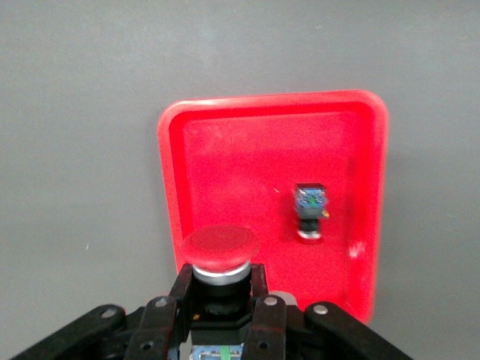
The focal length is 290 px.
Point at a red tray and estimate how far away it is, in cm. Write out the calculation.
Position in the image: (237, 154)
Opposite edges: (166, 190), (380, 207)
Size in the image = sqrt((380 - 166)**2 + (207 - 190)**2) = 215 px
Real size ~ 26.8 cm
Depth = focal length * real size / size in the image = 290 * 26.8 / 215 = 36.1 cm
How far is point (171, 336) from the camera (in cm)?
9.5
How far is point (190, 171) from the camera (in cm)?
37.6
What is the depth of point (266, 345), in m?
0.09
